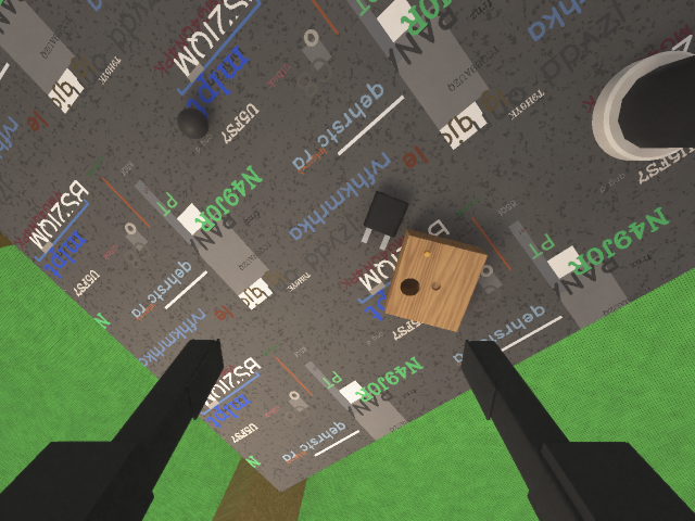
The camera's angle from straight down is 19°.
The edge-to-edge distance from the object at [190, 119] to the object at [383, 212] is 18.9 centimeters.
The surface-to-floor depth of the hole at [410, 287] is 2.5 centimeters.
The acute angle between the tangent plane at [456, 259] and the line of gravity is 90°.
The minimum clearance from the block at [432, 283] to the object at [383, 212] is 1.0 centimeters.
